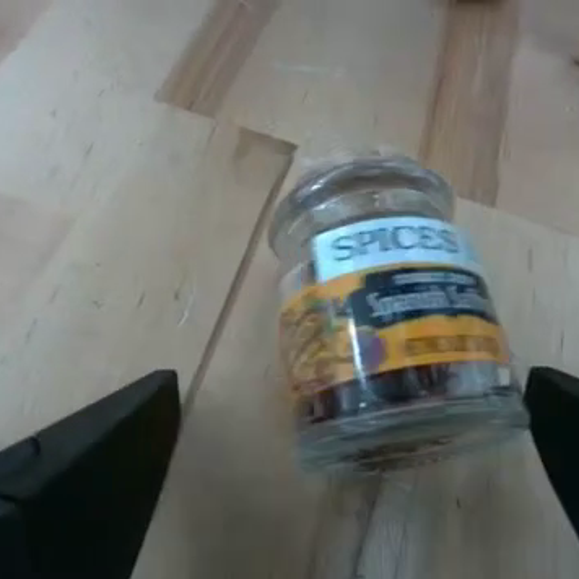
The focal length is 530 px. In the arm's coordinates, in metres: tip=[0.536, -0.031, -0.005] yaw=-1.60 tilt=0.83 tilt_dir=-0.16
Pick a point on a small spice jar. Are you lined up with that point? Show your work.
Small spice jar: pixel (392, 343)
Going straight down, the gripper lands at: (354, 389)
Error right in the picture ≈ -0.001 m
Error up in the picture ≈ -0.003 m
Picture right, in the arm's axes = (cos(yaw), sin(yaw)) = (cos(-1.60), sin(-1.60)) = (-0.029, -1.000)
Picture up, in the arm's axes = (-sin(yaw), cos(yaw)) = (1.000, -0.029)
Move = error right · picture right + error up · picture up = -0.001 · (-0.029, -1.000) + (-0.003) · (1.000, -0.029) = (-0.003, 0.001) m
Goal = tip + move = (0.536, -0.031) + (-0.003, 0.001) = (0.533, -0.030) m
Distance to move = √((-0.003)² + 0.001²) = 0.003 m
Lined up (within 0.02 m)? 0.003 < 0.02, so yes
